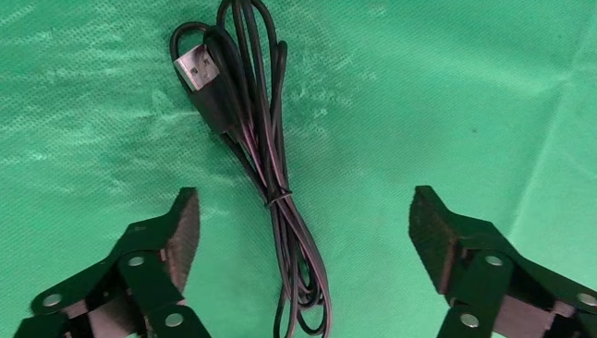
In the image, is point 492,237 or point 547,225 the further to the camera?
point 547,225

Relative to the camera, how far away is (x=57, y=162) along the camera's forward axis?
139 mm

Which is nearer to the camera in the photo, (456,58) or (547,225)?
(456,58)

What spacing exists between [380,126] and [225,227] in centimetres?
7.6

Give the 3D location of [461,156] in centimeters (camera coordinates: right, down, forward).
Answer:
(7.3, -0.5, 18.5)

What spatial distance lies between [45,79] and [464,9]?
0.515 ft

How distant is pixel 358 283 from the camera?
0.19 meters

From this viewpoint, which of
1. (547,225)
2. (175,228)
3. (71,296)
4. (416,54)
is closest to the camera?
(71,296)

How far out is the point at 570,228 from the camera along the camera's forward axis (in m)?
0.22

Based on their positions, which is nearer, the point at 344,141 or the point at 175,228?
the point at 175,228

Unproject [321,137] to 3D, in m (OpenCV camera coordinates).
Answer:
(0.009, -0.013, 0.164)

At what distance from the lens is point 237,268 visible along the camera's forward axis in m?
0.17

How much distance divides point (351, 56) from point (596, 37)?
11.6 centimetres

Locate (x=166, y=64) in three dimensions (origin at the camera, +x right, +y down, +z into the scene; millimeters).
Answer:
(-46, -37, 141)

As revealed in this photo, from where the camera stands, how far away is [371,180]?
0.17 m

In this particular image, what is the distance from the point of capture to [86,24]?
0.13m

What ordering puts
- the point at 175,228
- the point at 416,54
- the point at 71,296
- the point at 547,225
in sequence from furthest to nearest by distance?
the point at 547,225, the point at 416,54, the point at 175,228, the point at 71,296

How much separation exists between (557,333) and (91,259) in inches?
6.04

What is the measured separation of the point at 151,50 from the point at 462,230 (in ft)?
0.39

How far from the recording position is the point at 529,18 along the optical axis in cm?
17.3

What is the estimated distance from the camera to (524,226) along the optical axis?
0.684 feet

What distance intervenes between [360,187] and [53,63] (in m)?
0.12

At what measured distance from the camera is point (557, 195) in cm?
20.8
